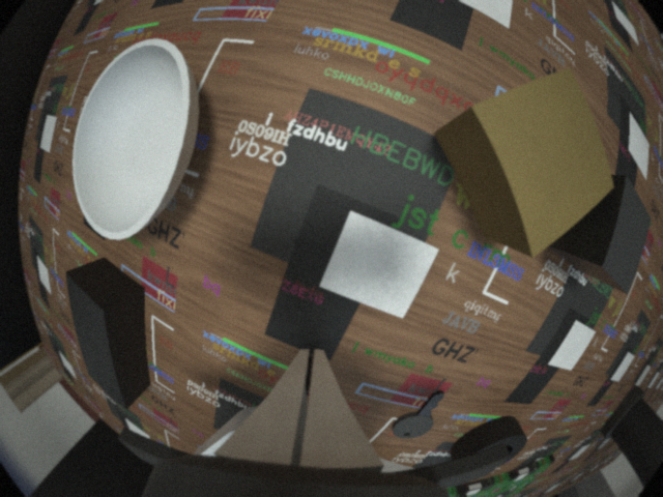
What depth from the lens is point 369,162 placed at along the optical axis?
84mm

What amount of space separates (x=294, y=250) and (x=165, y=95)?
0.316 feet

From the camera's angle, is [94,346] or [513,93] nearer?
[513,93]

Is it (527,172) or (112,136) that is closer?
(527,172)

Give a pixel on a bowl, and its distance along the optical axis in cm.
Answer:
(135,138), 8.5 cm

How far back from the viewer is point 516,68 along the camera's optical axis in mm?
66

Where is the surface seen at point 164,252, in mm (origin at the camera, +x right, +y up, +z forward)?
(-83, -2, 102)

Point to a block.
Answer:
(528, 162)

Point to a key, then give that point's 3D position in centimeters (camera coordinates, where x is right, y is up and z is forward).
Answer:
(418, 418), at (4.8, -9.5, 10.7)

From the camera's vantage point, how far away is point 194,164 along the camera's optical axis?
90mm

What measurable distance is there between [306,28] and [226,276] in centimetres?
11.4

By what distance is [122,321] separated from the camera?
93mm

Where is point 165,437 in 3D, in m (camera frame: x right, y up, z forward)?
(-0.170, -0.193, 0.155)

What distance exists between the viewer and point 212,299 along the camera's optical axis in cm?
10.4

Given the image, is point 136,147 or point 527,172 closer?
point 527,172

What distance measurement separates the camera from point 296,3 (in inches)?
2.72

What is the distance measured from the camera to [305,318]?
3.99 inches

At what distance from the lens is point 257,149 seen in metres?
0.09

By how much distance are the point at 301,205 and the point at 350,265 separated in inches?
1.16

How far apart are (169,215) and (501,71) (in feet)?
0.54
